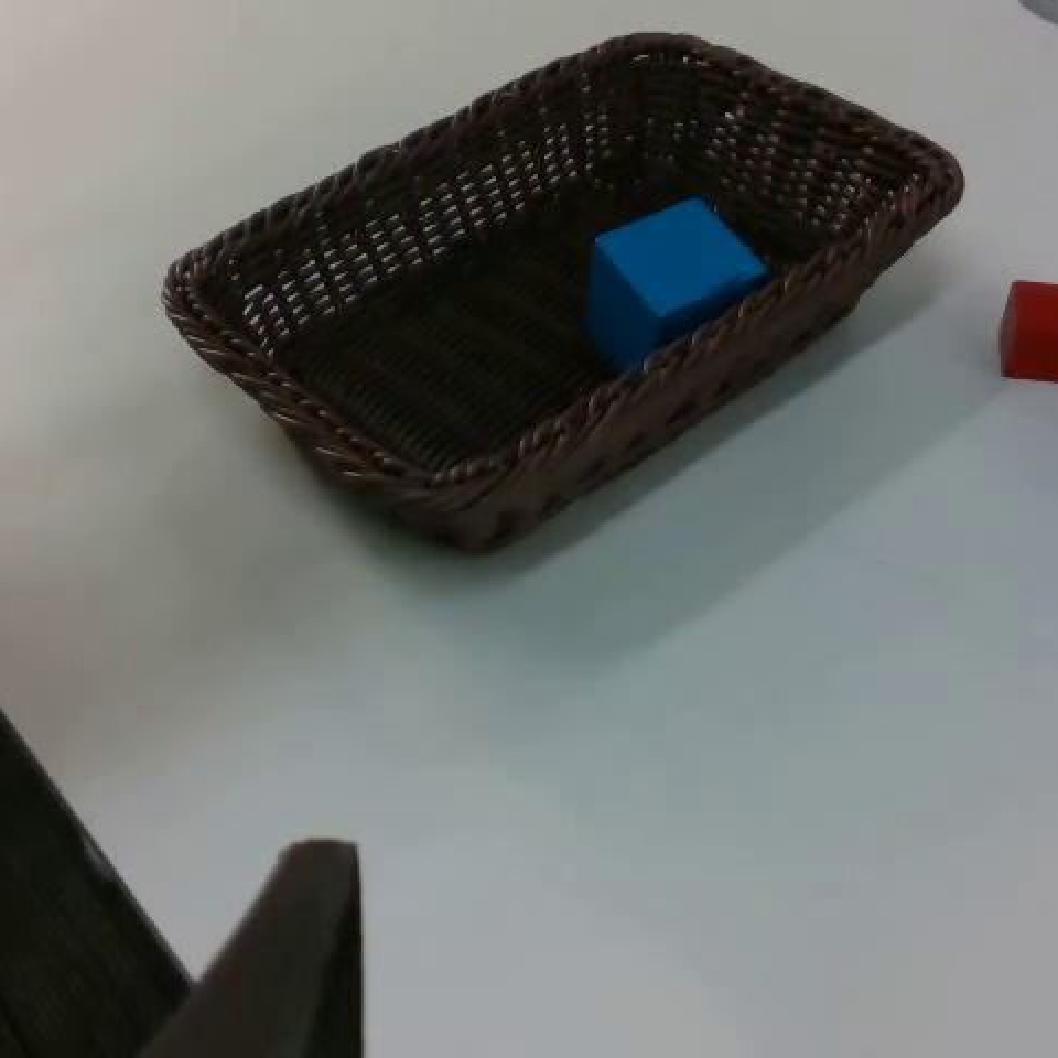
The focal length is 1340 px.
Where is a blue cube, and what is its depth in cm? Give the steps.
Location: (671, 270)
Endpoints: (586, 321), (730, 231)
Span in pixels = √((730 − 586)² + (321 − 231)²) = 170 px
Physical span ≈ 6.7 cm
Distance from the camera = focal length × physical span / span in pixels = 1340 × 6.7 / 170 = 52.8 cm
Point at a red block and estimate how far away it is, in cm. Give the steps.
Location: (1048, 331)
Endpoints: (1043, 379), (1050, 284)
Span in pixels = √((1050 − 1043)² + (379 − 284)²) = 95 px
Physical span ≈ 3.8 cm
Distance from the camera = focal length × physical span / span in pixels = 1340 × 3.8 / 95 = 53.6 cm
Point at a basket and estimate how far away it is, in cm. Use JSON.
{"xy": [397, 309], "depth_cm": 59.9}
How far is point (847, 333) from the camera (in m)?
0.586
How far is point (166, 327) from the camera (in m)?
0.614
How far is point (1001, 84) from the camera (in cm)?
70.9
